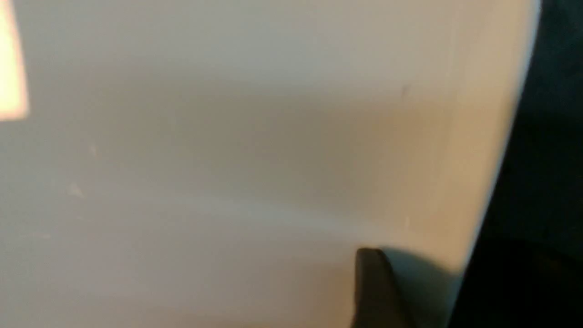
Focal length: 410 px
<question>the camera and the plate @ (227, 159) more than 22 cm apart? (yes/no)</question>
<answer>no</answer>
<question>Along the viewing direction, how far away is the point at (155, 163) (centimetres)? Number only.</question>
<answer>12.8</answer>
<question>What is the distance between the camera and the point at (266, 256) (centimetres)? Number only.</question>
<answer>12.7</answer>
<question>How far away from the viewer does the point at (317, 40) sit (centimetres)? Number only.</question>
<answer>11.0</answer>
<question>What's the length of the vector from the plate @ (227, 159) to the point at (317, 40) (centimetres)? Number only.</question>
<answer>4.3</answer>
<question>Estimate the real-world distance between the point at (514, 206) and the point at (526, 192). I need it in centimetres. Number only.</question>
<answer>0.5</answer>
